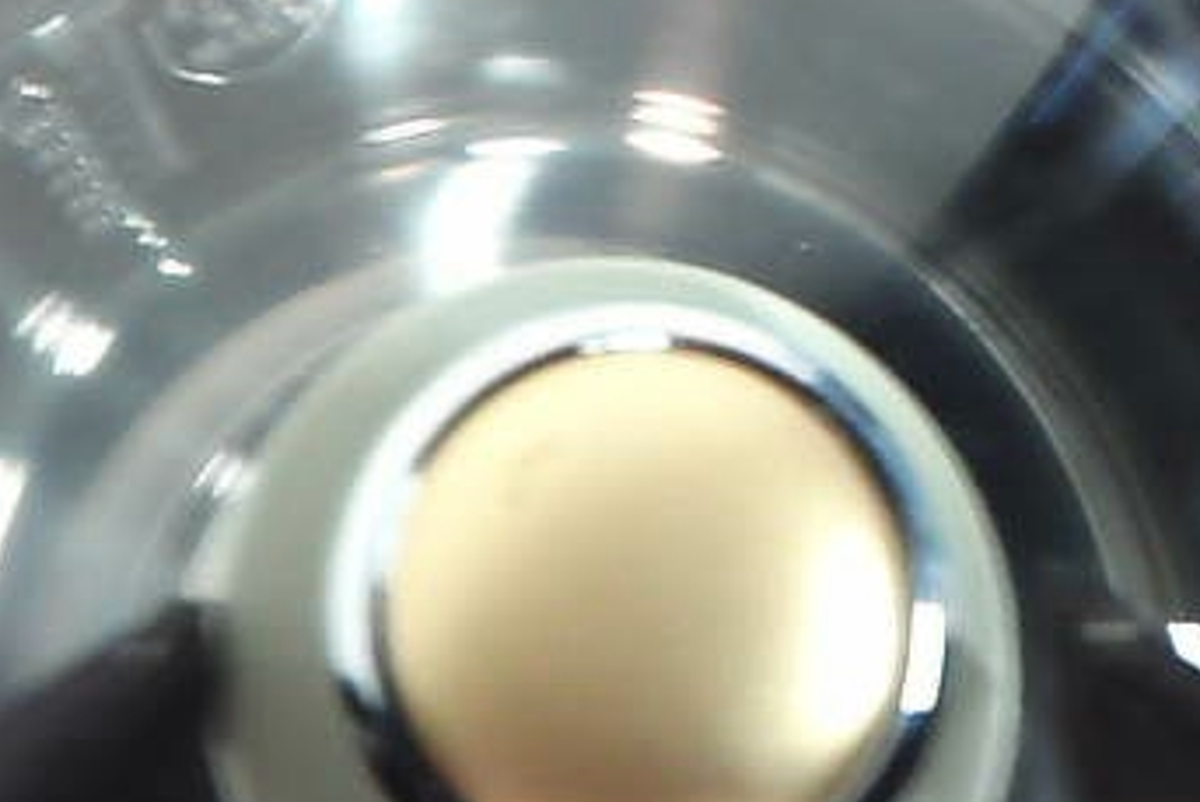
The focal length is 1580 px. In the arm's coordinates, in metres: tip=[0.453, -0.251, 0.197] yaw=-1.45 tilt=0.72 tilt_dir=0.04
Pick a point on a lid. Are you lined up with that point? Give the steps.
Lid: at (57, 250)
Spot straight below the gripper: (631, 642)
Error right in the image ≈ -0.069 m
Error up in the image ≈ 0.060 m
Image right, in the arm's axes = (cos(yaw), sin(yaw)) = (cos(-1.45), sin(-1.45)) = (0.121, -0.993)
Image up, in the arm's axes = (-sin(yaw), cos(yaw)) = (0.993, 0.121)
Move = error right × image right + error up × image up = -0.069 × (0.121, -0.993) + 0.060 × (0.993, 0.121) = (0.051, 0.076) m
New position = tip + move = (0.453, -0.251) + (0.051, 0.076) = (0.504, -0.175) m
Distance to move = √(0.051² + 0.076²) = 0.092 m
Lined up (within 0.02 m)? 0.092 ≥ 0.02, so no
